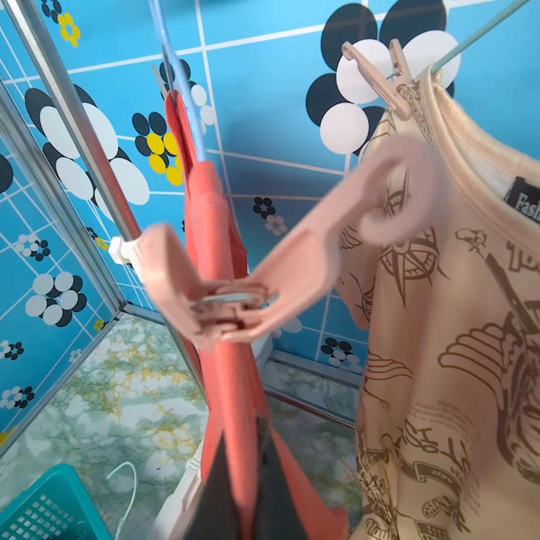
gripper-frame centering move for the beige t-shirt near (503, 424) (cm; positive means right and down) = (15.0, 6.4)
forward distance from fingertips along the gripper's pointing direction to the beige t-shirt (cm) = 5.3
